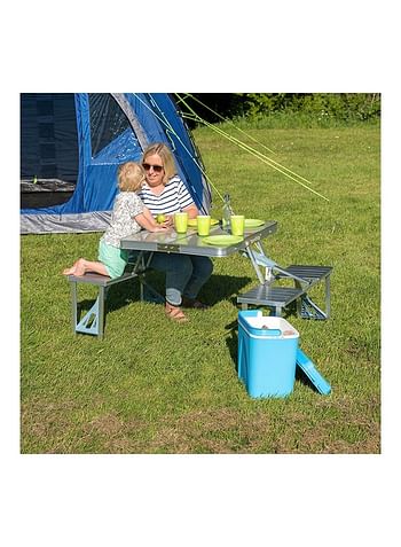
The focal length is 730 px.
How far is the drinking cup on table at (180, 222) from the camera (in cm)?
440.6
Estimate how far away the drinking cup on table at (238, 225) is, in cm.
428.5
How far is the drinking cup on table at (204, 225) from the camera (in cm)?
432.8
